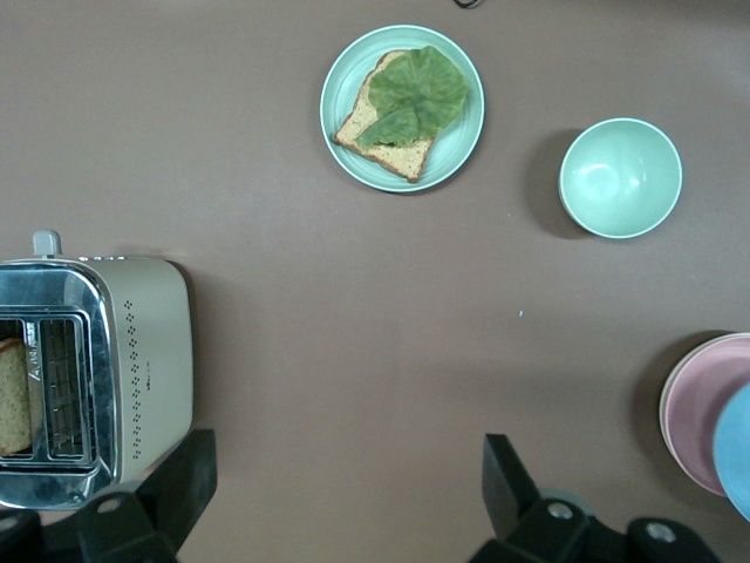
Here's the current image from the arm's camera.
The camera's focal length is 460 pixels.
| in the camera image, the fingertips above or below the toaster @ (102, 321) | below |
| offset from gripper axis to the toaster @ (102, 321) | 25.5 cm left, 0.5 cm up |
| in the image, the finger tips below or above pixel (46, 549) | above |
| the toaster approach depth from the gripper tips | 26.9 cm |
